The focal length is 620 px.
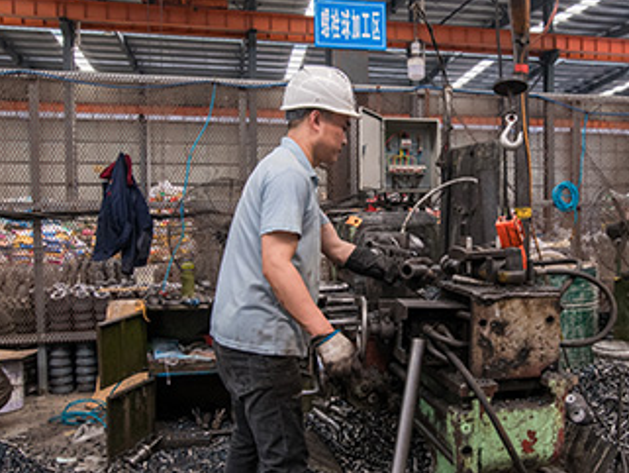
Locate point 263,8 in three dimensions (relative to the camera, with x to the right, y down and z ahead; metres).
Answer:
(-1.07, -5.18, 14.38)

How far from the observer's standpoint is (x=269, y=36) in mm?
11544

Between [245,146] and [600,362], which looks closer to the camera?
[600,362]

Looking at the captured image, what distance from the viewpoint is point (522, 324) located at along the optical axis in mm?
2089

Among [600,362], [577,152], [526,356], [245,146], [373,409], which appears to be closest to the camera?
[526,356]

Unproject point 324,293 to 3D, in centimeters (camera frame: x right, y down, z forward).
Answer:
(7, 32, 346)

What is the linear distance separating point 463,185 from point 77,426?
3.36 metres

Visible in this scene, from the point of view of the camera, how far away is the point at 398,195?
16.5 feet

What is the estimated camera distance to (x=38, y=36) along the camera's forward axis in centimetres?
1539

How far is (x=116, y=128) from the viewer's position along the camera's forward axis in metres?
6.94

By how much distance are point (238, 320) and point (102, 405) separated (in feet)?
9.68

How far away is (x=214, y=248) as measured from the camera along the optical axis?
572cm

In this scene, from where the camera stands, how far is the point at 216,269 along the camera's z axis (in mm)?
5619

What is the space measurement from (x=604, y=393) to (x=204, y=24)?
9.61m

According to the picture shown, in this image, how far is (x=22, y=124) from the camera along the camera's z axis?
6129mm

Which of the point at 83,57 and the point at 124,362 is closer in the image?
the point at 124,362

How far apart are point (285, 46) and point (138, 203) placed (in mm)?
11257

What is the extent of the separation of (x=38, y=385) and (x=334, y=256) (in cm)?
409

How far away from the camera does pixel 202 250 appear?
581cm

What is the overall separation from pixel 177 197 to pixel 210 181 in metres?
0.41

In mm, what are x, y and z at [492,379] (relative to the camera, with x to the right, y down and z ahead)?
(628, 498, 2079)

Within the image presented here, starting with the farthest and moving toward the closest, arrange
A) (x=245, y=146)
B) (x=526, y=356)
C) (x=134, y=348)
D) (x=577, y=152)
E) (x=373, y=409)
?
1. (x=577, y=152)
2. (x=245, y=146)
3. (x=134, y=348)
4. (x=373, y=409)
5. (x=526, y=356)

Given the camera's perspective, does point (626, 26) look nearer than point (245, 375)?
No
